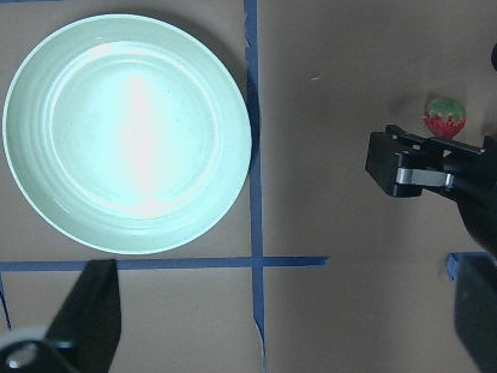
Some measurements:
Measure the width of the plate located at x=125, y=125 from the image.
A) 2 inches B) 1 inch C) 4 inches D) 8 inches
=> D
